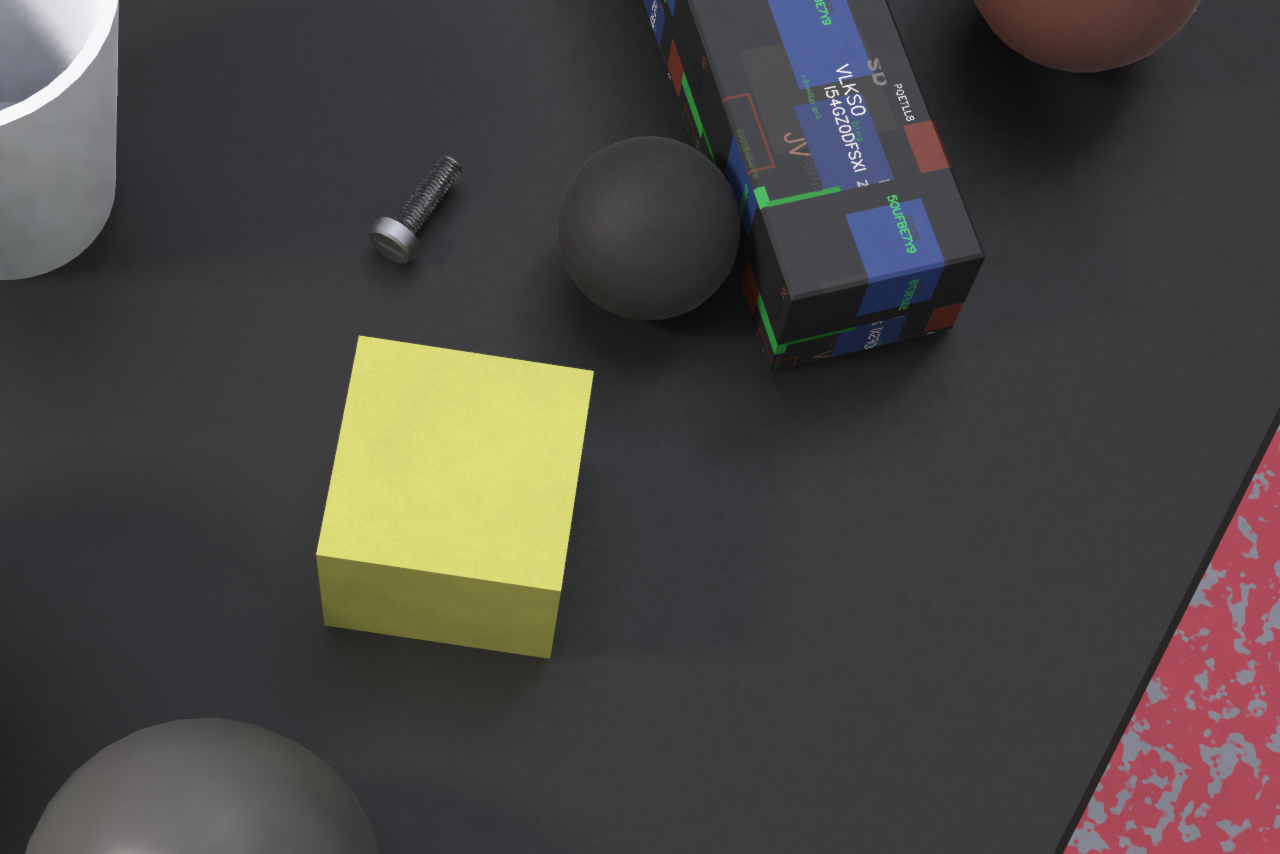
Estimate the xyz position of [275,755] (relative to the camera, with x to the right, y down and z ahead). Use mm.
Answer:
(-66, 59, 426)

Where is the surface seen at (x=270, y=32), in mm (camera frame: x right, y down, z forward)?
(-86, -91, 549)

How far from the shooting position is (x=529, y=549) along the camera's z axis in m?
0.459

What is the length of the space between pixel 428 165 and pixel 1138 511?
177 millimetres

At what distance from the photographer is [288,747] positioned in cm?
43.2

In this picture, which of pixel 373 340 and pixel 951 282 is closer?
pixel 373 340

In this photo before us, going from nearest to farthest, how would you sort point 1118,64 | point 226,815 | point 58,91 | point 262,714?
point 226,815, point 58,91, point 262,714, point 1118,64

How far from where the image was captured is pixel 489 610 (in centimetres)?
47.2

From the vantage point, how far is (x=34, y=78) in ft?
1.720

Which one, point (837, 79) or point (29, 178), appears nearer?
point (29, 178)

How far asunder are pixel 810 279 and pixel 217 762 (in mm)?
161

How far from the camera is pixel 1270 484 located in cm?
127.0

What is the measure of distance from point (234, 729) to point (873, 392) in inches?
6.68

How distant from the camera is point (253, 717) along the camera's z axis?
484 mm

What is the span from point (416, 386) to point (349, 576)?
0.131ft

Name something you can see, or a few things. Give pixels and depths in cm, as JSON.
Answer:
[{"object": "ball", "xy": [648, 228], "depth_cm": 49.5}, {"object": "block", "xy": [452, 497], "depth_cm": 46.2}]

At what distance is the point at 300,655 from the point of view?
49.1 centimetres

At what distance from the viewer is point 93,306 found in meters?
0.518
